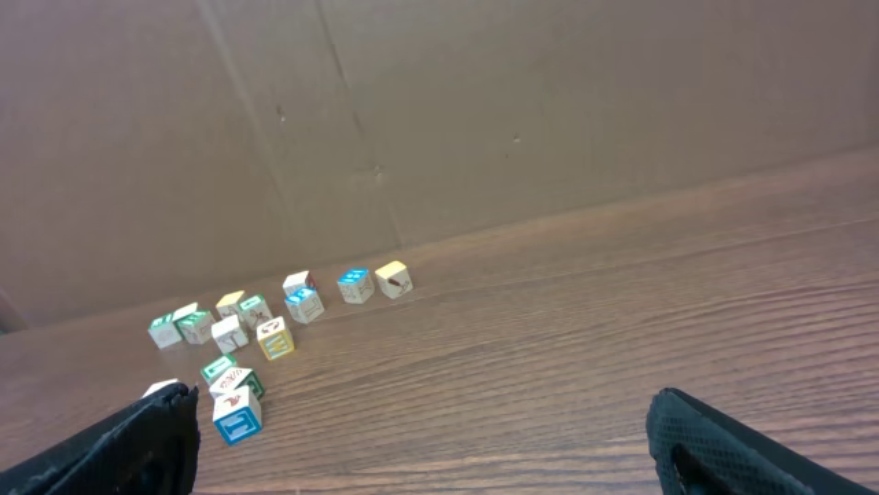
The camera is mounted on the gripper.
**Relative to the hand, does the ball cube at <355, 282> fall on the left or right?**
Left.

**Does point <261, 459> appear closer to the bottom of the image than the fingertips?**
Yes.

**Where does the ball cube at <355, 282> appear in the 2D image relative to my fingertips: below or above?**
Above.

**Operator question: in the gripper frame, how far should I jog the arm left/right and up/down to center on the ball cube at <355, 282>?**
98 mm left, then 187 mm down.

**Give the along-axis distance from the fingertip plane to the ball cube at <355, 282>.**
389 mm.

